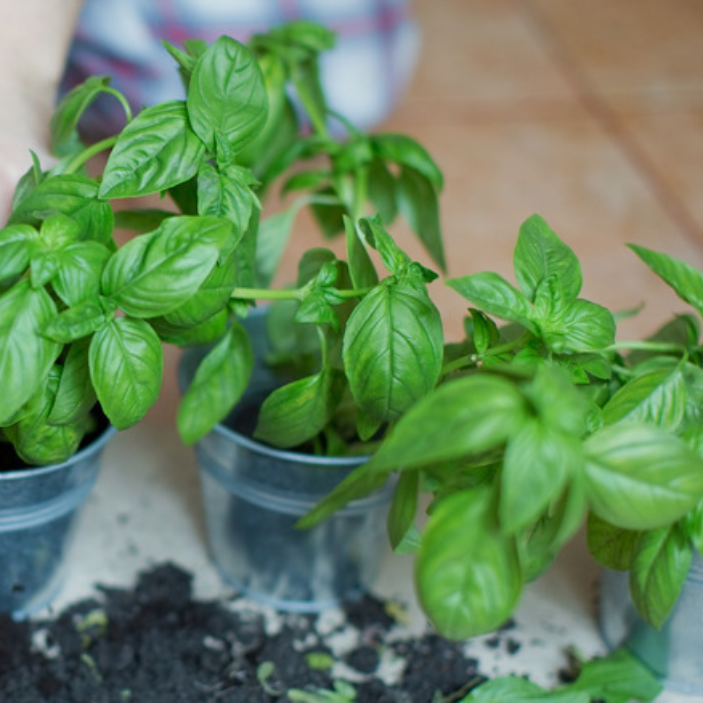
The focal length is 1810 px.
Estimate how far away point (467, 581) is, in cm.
61.5
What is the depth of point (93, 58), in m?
1.047
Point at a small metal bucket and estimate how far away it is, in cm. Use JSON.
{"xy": [276, 503], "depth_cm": 78.0}
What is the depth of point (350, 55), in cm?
109.8
